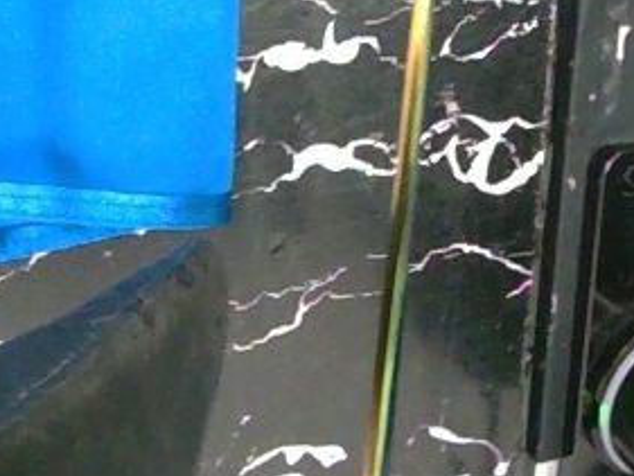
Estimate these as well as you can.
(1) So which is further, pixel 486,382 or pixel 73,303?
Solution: Pixel 486,382
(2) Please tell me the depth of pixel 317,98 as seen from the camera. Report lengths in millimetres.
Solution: Roughly 296 mm
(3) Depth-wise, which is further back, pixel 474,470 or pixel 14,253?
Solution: Pixel 474,470
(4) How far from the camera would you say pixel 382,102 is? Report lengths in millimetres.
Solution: Roughly 303 mm
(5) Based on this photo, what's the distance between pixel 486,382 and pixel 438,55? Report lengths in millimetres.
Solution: Roughly 124 mm
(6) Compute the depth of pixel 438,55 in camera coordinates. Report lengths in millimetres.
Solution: Roughly 304 mm
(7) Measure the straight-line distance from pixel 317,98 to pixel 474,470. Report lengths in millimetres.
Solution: Roughly 159 mm
